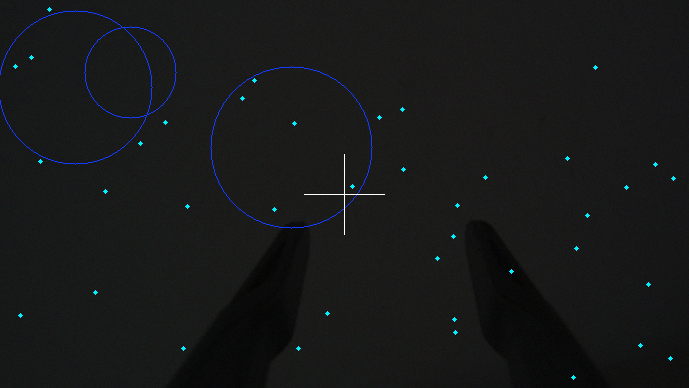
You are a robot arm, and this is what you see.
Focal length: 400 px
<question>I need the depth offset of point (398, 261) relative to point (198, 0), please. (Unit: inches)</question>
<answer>3.1 inches behind.</answer>
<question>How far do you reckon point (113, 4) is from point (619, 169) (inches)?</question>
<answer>~22.0 inches</answer>
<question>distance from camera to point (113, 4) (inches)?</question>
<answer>Estimated at 15.1 inches.</answer>
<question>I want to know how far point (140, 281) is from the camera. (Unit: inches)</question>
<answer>Roughly 18.2 inches.</answer>
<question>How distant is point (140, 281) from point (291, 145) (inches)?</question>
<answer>That's roughly 8.8 inches.</answer>
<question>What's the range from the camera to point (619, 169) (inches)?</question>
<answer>Maybe 16.8 inches.</answer>
